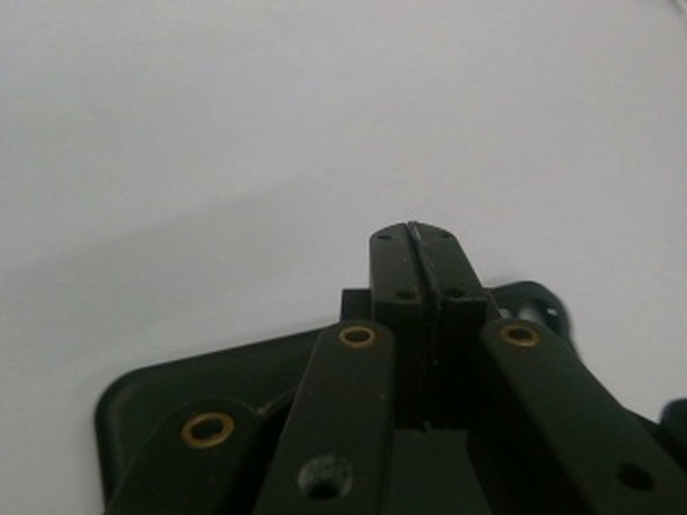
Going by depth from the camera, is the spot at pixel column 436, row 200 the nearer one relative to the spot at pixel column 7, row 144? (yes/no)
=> No
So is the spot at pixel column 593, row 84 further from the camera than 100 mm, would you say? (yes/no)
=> Yes
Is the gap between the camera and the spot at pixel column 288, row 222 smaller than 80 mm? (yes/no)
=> No
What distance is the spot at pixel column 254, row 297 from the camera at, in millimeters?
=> About 158 mm
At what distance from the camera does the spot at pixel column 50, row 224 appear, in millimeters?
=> About 147 mm
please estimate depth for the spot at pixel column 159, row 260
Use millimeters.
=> About 153 mm
